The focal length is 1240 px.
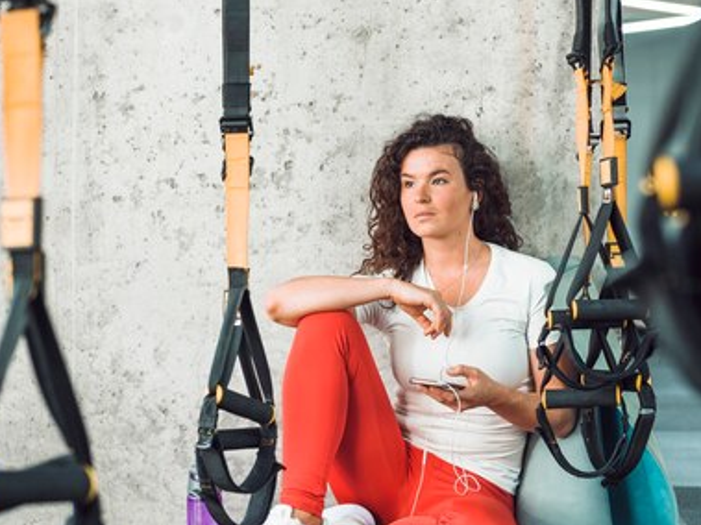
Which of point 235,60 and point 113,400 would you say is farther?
point 113,400

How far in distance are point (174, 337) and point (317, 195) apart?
1.82 feet

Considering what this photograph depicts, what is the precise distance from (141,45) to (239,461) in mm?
1186

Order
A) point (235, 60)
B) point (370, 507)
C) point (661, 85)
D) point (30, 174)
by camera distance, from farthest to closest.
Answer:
point (661, 85) > point (370, 507) > point (235, 60) > point (30, 174)

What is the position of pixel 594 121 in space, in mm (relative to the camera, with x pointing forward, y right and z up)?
(3477, 677, 393)

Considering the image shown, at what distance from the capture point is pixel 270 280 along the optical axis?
3389mm

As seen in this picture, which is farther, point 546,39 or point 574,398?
point 546,39

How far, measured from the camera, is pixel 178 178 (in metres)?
3.41

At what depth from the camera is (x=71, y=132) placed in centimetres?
343

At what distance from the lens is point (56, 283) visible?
11.2ft

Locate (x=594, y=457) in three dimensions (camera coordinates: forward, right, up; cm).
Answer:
(277, 54, -43)

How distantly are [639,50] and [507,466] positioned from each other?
1215 centimetres

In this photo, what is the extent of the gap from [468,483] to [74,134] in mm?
1436

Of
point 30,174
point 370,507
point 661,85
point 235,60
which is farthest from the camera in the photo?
point 661,85

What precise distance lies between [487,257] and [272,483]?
41.0 inches

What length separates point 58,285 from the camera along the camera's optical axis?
3418 millimetres

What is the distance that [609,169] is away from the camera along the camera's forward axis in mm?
2505

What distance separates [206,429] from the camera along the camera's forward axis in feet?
7.34

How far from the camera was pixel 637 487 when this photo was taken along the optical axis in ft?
10.7

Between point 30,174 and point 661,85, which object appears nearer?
point 30,174

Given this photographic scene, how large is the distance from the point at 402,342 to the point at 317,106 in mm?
720

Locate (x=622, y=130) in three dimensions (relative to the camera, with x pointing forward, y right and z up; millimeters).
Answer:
(2624, 568, 277)

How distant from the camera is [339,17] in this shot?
3.39 meters
